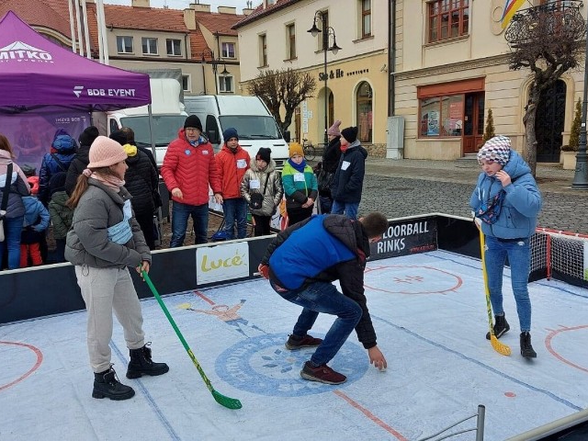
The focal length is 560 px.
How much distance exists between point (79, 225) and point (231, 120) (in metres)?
11.3

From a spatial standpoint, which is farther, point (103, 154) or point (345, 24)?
point (345, 24)

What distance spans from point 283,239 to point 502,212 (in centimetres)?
176

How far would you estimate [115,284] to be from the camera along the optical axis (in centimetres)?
379

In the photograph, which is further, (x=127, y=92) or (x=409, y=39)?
(x=409, y=39)

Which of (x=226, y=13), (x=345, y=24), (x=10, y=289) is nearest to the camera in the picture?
(x=10, y=289)

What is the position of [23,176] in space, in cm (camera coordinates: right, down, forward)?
(-303, -49, 615)

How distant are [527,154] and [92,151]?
1496 cm

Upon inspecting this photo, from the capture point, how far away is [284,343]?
15.9 ft

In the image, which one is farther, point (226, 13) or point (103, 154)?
point (226, 13)

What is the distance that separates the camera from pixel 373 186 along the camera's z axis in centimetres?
1643

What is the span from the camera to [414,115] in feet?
85.2

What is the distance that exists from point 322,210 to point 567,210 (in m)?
5.31

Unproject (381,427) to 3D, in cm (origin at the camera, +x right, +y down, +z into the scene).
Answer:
(54, 127, 343)

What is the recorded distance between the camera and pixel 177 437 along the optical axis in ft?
10.9

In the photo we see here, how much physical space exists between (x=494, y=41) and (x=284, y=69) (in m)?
15.6

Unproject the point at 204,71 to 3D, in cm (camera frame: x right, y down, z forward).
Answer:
(-753, -1254, 4650)

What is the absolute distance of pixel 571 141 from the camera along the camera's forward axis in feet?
61.9

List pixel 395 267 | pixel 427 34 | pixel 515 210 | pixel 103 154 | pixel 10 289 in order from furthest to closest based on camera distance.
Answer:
pixel 427 34
pixel 395 267
pixel 10 289
pixel 515 210
pixel 103 154

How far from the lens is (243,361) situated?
444cm

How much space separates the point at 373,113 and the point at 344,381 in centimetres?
2567

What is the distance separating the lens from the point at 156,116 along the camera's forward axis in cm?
1278

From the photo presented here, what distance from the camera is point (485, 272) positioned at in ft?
15.6
